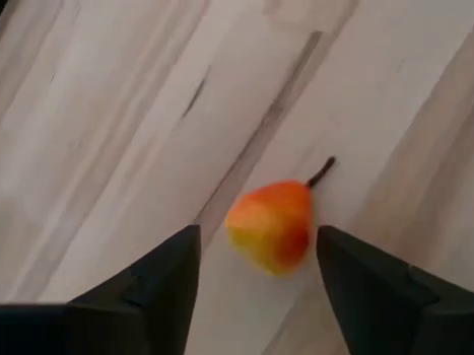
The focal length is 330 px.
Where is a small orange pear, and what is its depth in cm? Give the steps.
Pixel: (271, 223)
Edges: (239, 197), (313, 218)
Size in pixels = √((313 − 239)² + (218 − 197)²) = 77 px
Physical size ≈ 2.8 cm
Depth = focal length × physical size ÷ size in pixels = 330 × 2.8 ÷ 77 = 12.0 cm
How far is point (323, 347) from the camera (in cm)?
11.8
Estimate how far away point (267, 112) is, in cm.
14.2
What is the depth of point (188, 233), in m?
0.097
